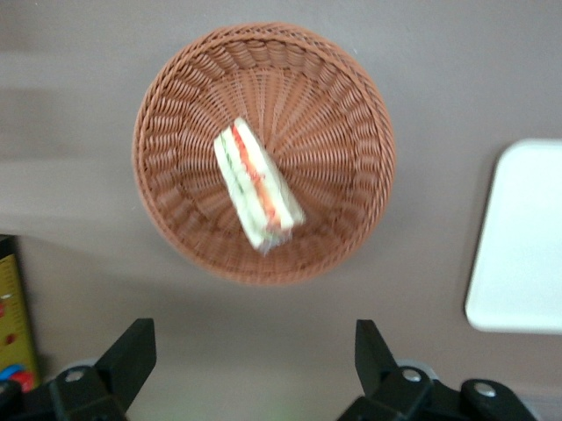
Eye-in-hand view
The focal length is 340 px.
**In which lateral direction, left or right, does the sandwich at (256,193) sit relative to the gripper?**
Easy: left.

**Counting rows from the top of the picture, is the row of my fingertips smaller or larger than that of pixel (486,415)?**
The row number is smaller for the fingertips.

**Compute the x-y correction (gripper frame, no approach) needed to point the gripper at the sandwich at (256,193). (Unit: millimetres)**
Go 13 millimetres to the left and 44 millimetres up.

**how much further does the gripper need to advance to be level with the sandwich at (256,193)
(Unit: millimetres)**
About 188 millimetres along the axis.

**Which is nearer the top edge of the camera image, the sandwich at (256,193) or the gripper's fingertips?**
The sandwich at (256,193) is nearer the top of the camera image than the gripper's fingertips.

